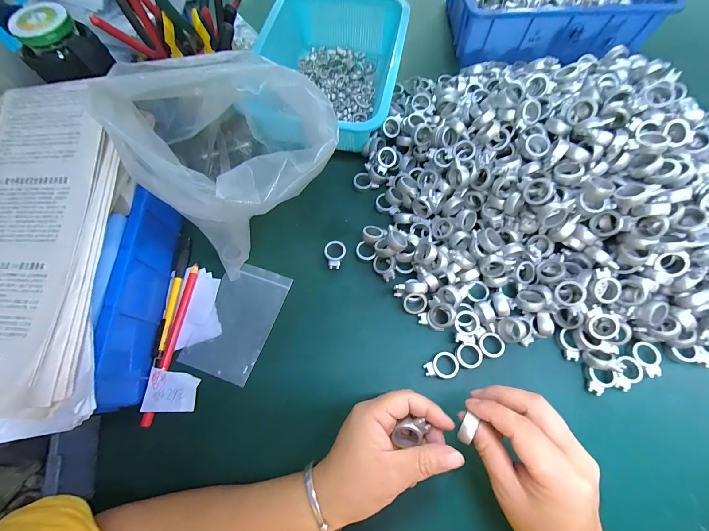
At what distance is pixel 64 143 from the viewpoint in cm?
26.1

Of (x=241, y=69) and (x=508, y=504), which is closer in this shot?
(x=508, y=504)

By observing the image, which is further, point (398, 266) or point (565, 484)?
point (398, 266)

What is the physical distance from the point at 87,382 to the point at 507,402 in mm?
319

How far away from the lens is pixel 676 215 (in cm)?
28.4

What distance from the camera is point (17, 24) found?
255 mm

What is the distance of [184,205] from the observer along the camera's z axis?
0.243 meters

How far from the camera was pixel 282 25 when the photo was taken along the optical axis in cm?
43.3

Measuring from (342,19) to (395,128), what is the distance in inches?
8.93

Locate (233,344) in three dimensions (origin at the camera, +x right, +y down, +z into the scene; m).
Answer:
(-0.134, 0.087, 0.329)

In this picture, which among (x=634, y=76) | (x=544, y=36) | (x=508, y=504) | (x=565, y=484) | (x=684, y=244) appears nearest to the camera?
(x=565, y=484)

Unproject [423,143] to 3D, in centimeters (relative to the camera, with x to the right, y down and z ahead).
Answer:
(8.9, -15.8, 38.5)

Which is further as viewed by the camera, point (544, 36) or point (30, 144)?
point (544, 36)

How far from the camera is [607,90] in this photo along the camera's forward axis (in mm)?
312

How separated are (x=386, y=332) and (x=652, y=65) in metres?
0.413

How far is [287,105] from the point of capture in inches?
11.39

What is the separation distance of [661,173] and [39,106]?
0.581m

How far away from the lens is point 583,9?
410mm

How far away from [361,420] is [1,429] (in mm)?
270

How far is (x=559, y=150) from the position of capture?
30.2 cm

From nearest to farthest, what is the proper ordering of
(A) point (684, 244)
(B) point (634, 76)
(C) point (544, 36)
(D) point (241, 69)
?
(D) point (241, 69)
(A) point (684, 244)
(B) point (634, 76)
(C) point (544, 36)

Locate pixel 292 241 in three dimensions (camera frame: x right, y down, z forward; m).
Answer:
(-0.078, -0.030, 0.371)

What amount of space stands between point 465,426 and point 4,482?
0.364 meters
